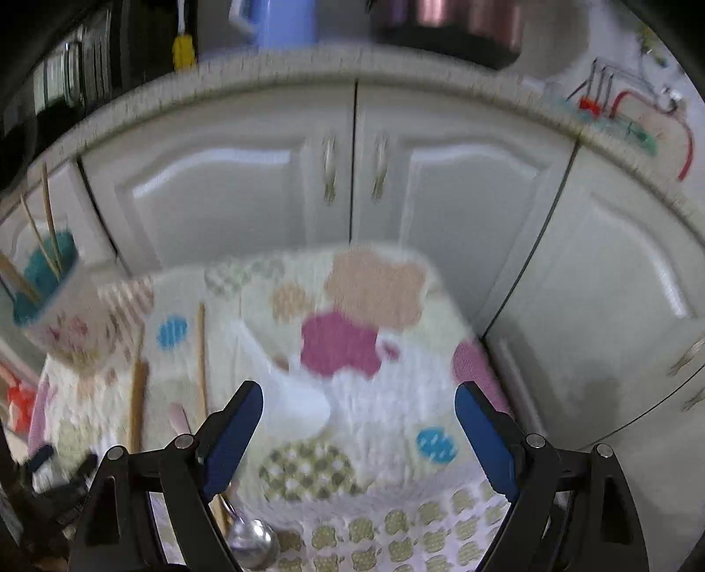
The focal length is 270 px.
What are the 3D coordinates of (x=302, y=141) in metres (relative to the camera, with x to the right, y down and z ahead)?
(-0.071, -0.228, 0.308)

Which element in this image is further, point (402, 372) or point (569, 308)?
point (569, 308)

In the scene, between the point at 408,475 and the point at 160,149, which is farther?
the point at 160,149

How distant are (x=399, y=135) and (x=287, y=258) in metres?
0.234

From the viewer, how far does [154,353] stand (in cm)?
22.9

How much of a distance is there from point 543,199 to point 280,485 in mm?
634

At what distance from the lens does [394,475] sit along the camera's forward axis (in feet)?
0.574

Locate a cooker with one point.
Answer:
(458, 26)

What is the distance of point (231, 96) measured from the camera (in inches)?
9.13

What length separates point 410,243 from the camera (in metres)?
0.482

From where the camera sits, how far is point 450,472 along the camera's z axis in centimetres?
17.5

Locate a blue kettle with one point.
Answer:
(282, 22)

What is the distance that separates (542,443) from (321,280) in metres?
0.271

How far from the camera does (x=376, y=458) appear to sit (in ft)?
0.602

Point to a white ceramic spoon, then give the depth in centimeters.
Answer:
(299, 396), 21.4 centimeters

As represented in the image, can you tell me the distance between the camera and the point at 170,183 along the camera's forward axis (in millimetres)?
300

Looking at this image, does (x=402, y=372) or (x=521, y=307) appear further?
(x=521, y=307)

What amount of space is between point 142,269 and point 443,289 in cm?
51.7

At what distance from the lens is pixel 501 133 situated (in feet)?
1.053

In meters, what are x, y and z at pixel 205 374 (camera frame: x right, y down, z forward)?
(-0.139, 0.058, 0.221)
